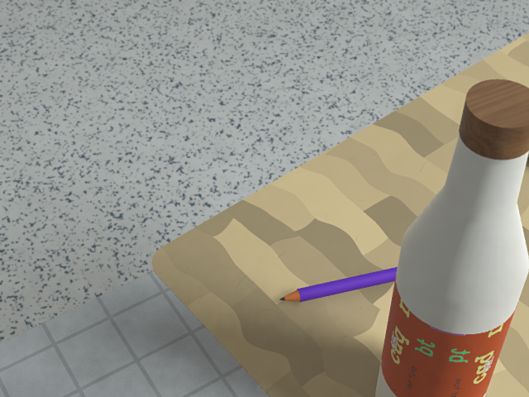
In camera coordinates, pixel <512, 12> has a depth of 84.6 inches.
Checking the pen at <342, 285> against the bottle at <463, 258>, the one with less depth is the bottle.
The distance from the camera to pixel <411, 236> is 15.8 inches.
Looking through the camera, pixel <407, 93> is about 76.1 inches away.
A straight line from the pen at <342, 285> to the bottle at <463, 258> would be 7.4 inches long.
